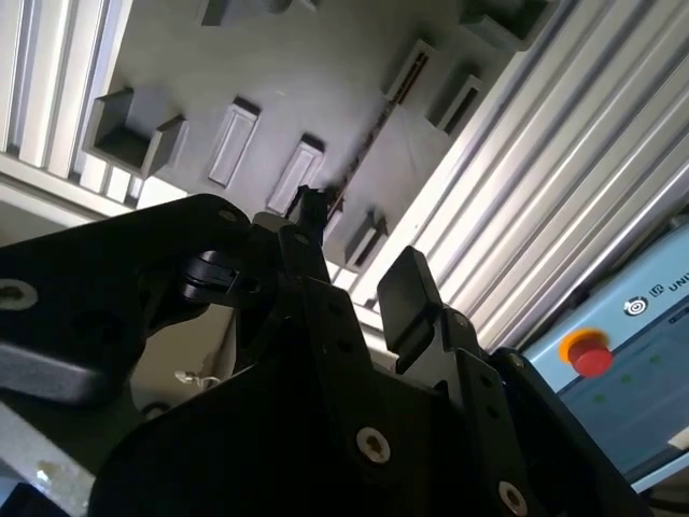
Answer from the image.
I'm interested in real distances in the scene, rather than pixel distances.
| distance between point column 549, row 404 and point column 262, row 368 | 68 mm |
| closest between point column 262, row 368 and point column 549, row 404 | point column 262, row 368 |
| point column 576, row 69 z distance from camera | 267 mm |
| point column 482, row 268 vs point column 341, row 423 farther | point column 482, row 268 |
